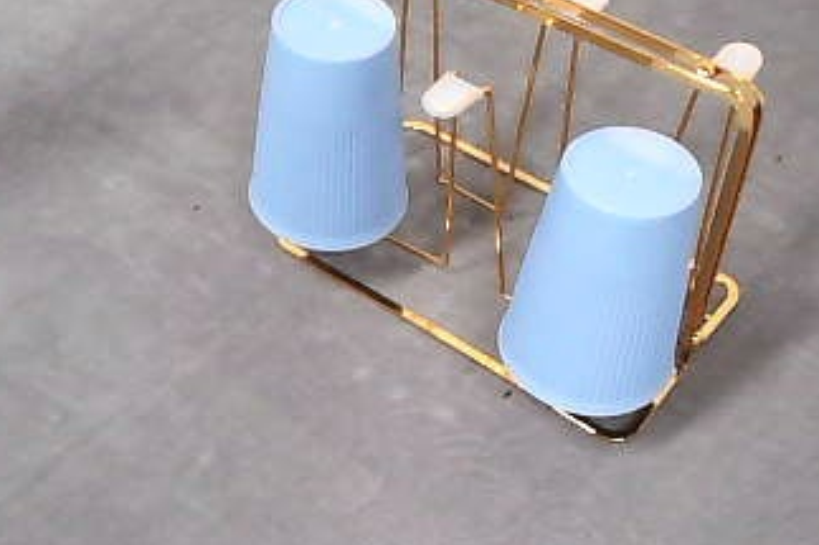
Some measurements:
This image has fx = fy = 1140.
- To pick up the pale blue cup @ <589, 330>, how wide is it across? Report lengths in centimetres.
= 6.6
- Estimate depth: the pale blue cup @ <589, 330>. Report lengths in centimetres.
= 47.5
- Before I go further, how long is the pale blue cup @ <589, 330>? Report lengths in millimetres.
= 124
